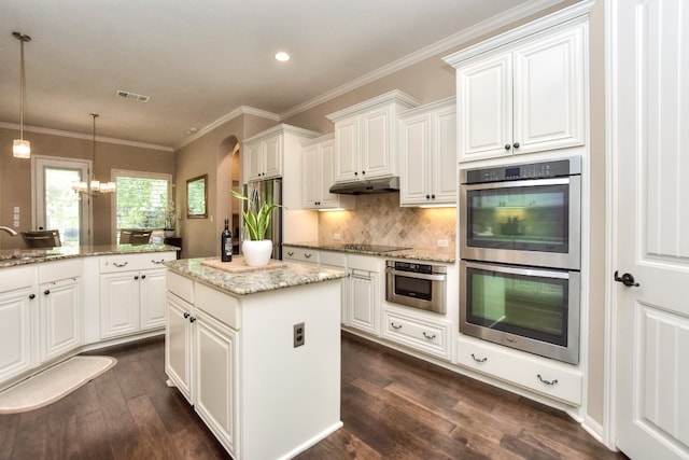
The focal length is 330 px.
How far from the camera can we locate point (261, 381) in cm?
153

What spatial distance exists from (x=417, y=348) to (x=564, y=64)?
7.47 ft

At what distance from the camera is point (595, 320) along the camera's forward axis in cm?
185

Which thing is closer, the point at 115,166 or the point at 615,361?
the point at 615,361

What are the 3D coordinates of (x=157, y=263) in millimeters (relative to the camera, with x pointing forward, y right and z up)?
(3127, -1789, -320)

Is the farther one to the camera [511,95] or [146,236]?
[146,236]

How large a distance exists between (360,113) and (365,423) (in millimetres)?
2849

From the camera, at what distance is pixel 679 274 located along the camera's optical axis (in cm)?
139

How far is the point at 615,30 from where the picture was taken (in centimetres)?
168

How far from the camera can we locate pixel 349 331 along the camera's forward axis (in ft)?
11.5

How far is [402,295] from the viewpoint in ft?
9.41

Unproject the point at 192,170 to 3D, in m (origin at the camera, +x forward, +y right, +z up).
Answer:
(6.72, -3.13, 1.22)

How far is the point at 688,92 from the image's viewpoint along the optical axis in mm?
1356

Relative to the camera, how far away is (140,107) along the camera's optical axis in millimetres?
4938

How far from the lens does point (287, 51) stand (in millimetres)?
3334

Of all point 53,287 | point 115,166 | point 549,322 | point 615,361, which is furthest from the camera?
point 115,166

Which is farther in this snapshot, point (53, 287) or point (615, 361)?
point (53, 287)

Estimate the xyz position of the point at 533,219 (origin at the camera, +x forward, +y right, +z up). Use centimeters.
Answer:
(210, 122, 7)

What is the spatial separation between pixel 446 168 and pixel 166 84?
3.66 m

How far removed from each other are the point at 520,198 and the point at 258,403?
1961mm

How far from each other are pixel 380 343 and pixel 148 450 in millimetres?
2013

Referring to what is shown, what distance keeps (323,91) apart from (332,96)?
133 mm

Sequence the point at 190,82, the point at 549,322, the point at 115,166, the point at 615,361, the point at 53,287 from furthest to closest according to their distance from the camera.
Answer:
the point at 115,166 > the point at 190,82 > the point at 53,287 > the point at 549,322 > the point at 615,361
